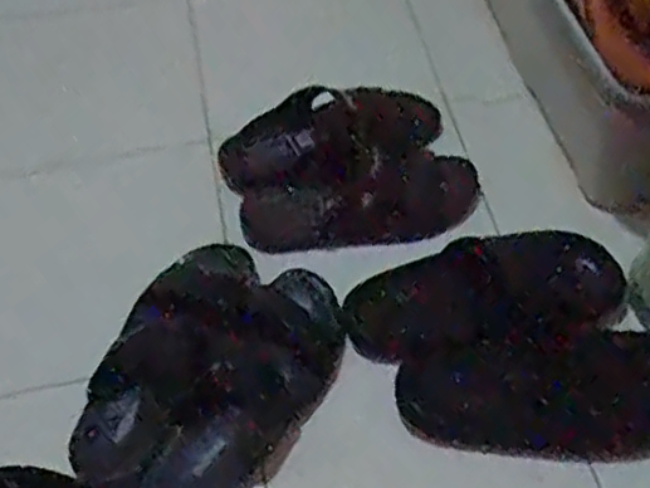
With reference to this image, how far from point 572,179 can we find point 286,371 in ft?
1.46

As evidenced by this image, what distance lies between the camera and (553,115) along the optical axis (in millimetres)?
1092

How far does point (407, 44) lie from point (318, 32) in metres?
0.14

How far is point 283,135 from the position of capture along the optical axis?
3.372ft

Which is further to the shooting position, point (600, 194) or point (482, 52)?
point (482, 52)

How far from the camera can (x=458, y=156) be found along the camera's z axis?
3.452 ft

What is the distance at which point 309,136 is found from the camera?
103.3 cm

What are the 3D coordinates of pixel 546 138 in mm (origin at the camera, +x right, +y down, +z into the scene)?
(281, -133, 1089)

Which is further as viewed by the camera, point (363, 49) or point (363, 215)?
point (363, 49)

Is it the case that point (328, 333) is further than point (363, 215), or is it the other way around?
point (363, 215)

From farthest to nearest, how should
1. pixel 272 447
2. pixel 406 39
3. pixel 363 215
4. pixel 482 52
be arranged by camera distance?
pixel 406 39 → pixel 482 52 → pixel 363 215 → pixel 272 447

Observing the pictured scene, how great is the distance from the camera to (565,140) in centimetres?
108.6

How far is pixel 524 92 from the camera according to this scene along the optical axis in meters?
1.11

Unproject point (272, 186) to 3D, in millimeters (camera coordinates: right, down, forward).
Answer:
(-62, -67, 1011)

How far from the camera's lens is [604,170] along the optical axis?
1.04 m

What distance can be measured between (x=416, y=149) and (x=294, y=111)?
0.509ft

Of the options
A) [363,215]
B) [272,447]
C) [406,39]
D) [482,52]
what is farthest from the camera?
[406,39]

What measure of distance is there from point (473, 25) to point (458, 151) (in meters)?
0.23

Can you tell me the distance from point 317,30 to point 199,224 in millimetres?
415

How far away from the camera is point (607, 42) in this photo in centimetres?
99.8

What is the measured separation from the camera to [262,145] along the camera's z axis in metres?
1.02

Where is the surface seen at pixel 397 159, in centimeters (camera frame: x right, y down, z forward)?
(8.9, -10.3, 104.4)

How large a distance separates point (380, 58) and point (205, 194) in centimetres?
38.2
